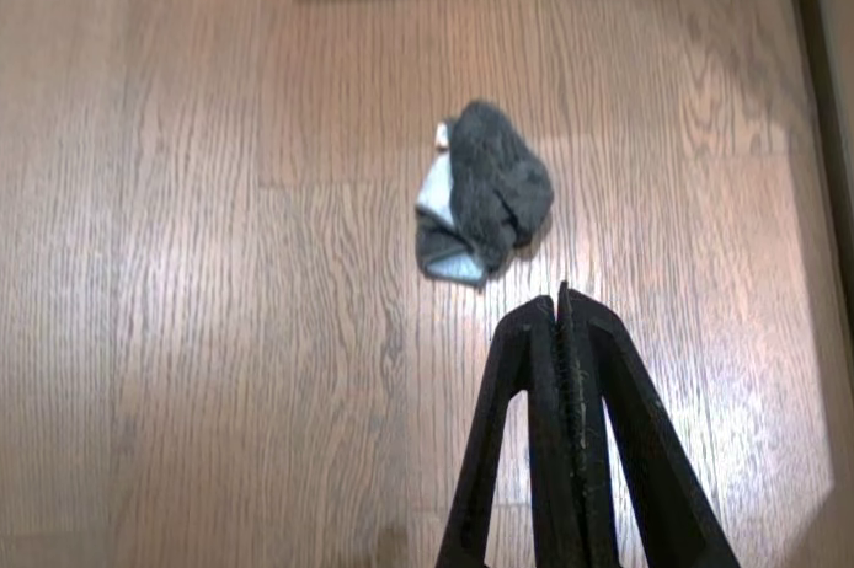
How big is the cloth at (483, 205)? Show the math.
True size ≈ 14.6 cm
Endpoints: (460, 284), (509, 118)
Apparent size = √((509 − 460)² + (284 − 118)²) = 173 px
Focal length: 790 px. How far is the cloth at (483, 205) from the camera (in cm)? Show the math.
Depth = focal length × true size / apparent size = 790 × 14.6 / 173 = 66.7 cm
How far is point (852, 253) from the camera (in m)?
0.65
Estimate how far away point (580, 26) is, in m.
0.74
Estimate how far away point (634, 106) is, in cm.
72.1
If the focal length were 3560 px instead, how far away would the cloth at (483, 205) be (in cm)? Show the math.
Depth = focal length × true size / apparent size = 3560 × 14.6 / 173 = 300.4 cm
